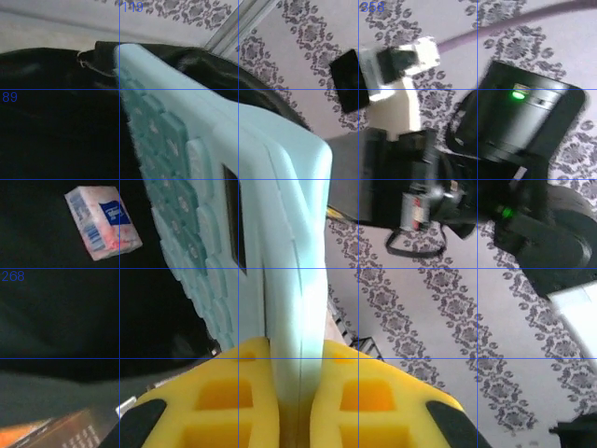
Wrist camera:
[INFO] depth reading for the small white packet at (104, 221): 37cm
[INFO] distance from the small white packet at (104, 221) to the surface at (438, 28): 58cm
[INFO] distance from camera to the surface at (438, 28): 59cm
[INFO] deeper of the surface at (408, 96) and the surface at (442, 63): the surface at (442, 63)
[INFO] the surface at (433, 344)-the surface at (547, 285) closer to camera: the surface at (547, 285)
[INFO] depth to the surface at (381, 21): 64cm
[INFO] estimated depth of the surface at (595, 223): 25cm
